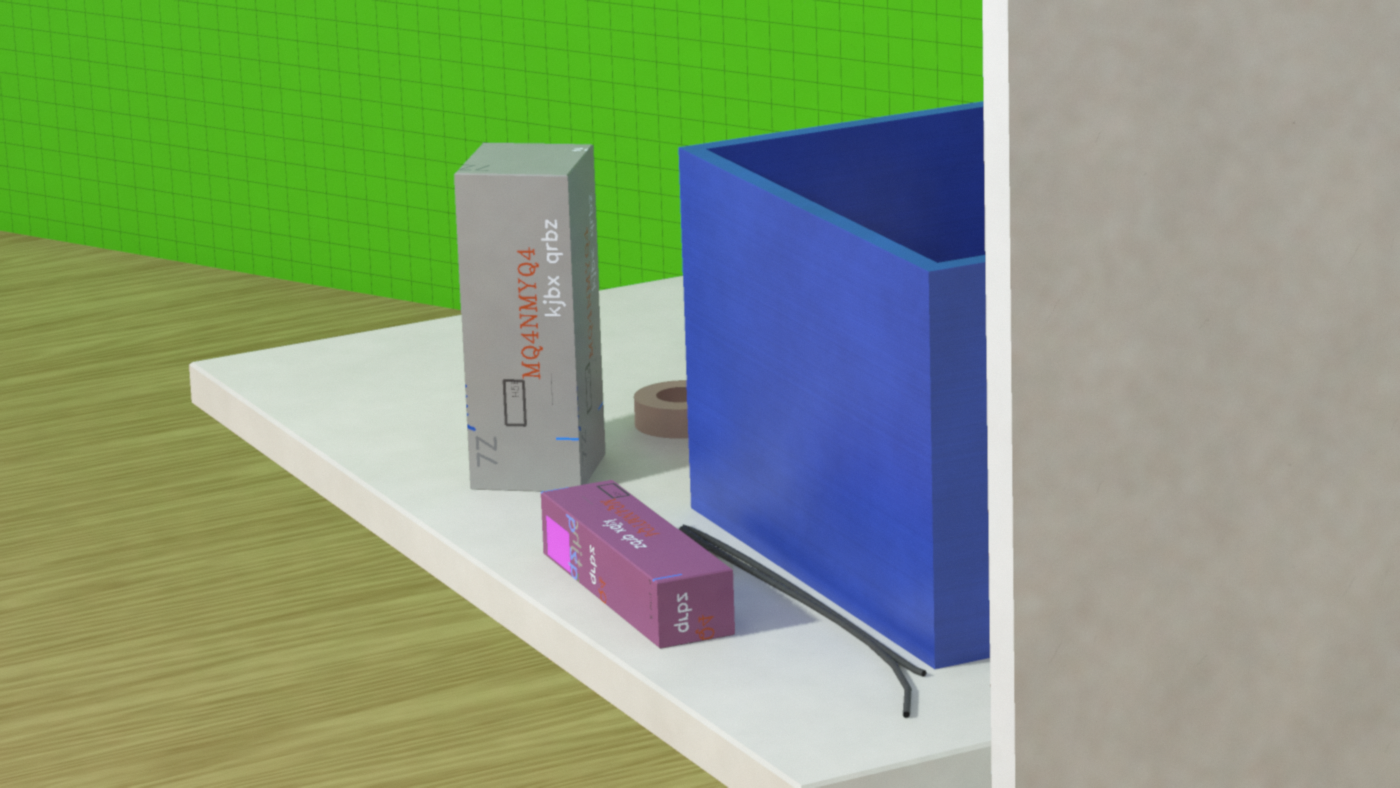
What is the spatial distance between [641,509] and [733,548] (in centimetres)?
6.7

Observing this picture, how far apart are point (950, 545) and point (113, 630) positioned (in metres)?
2.417

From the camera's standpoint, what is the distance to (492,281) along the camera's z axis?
252.6 centimetres

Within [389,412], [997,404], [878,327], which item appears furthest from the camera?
[389,412]

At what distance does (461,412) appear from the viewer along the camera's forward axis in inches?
106.88

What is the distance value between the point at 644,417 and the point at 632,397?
76 millimetres

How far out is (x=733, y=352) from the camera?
7.992 feet

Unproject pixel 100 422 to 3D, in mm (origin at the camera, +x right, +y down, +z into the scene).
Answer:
(-733, 35, 5225)

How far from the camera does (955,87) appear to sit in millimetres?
5098

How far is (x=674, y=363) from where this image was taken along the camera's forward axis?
2.800 meters

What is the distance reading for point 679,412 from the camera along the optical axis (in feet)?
8.681

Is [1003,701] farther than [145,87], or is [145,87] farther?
[145,87]

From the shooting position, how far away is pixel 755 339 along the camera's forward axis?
240.6 centimetres

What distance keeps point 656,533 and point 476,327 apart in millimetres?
230

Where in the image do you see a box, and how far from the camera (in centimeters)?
[530,316], 252.9 centimeters

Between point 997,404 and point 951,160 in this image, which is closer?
point 997,404

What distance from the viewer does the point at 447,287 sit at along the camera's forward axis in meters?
5.636

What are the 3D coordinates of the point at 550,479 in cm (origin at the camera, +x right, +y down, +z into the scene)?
(-8.9, 5.1, 255.9)
